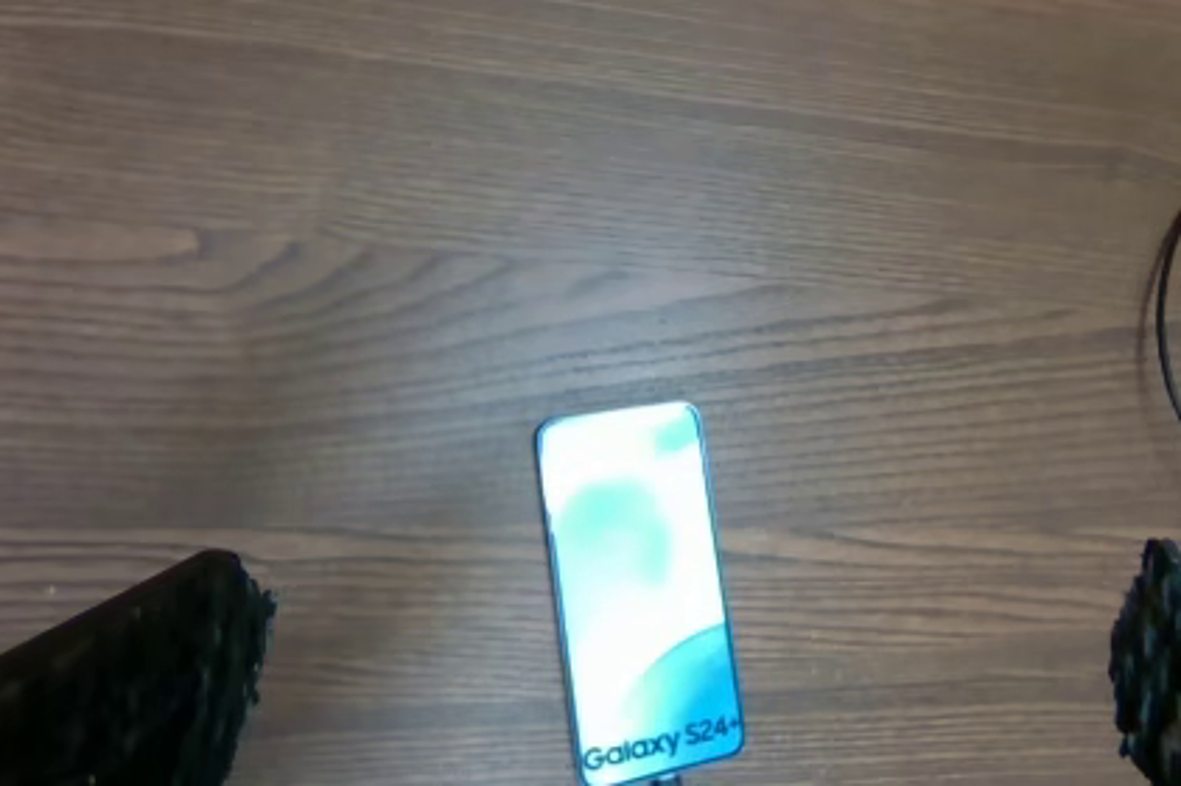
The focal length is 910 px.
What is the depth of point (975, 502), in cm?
47.1
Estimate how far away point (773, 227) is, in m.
0.467
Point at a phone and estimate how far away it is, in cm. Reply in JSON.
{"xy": [622, 460], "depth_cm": 41.3}
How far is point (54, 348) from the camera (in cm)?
36.1
